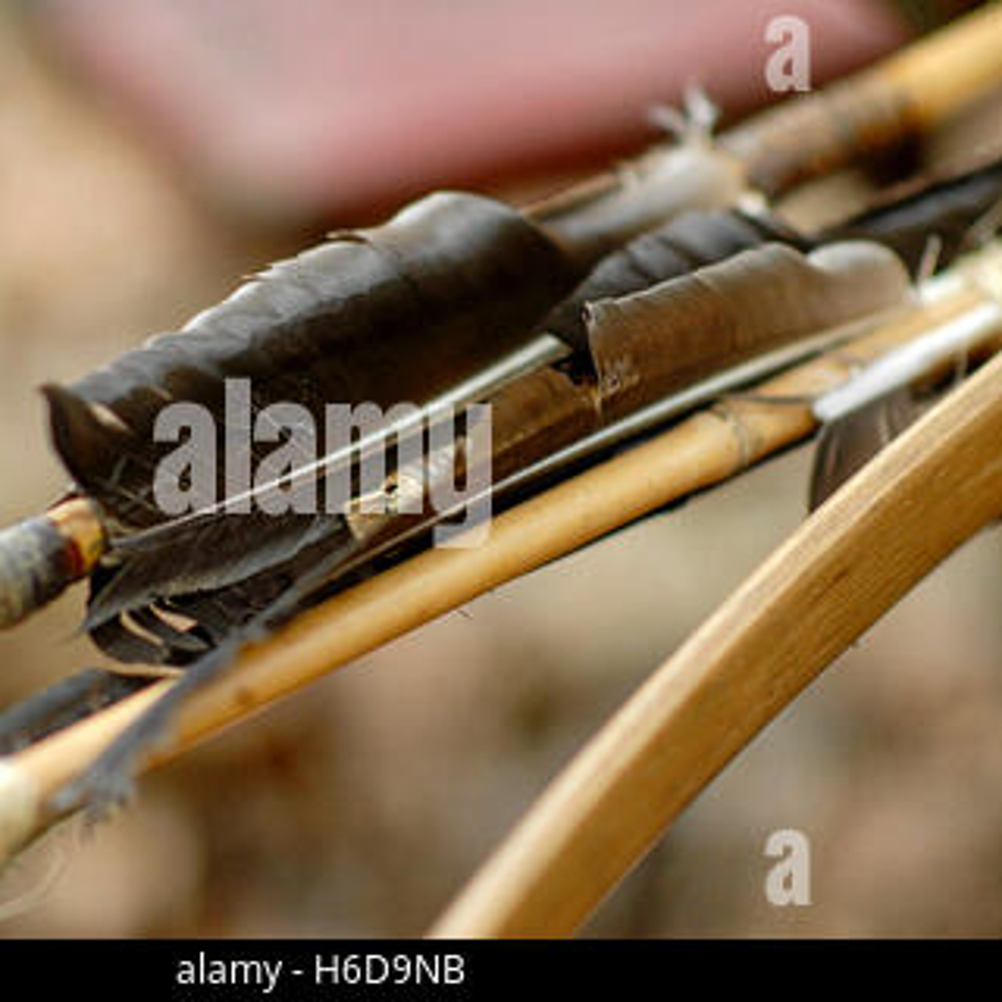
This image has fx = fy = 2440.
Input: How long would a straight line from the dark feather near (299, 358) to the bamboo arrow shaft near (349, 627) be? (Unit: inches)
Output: 1.9 inches.
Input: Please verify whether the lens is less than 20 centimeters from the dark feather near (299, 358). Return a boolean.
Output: False
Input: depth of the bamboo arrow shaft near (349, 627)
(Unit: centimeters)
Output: 36.5 centimeters.
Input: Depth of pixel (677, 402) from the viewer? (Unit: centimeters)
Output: 41.2 centimeters.
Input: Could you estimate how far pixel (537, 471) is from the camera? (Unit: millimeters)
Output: 391 millimeters.
